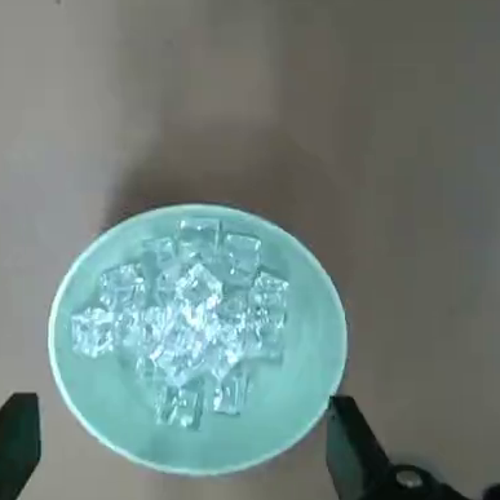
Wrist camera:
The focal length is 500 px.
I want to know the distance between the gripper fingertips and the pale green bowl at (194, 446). About 121 millimeters.
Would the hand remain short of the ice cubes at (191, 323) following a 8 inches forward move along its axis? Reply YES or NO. NO.
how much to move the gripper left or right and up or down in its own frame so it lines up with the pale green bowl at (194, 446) Left 3 millimeters; down 70 millimeters.
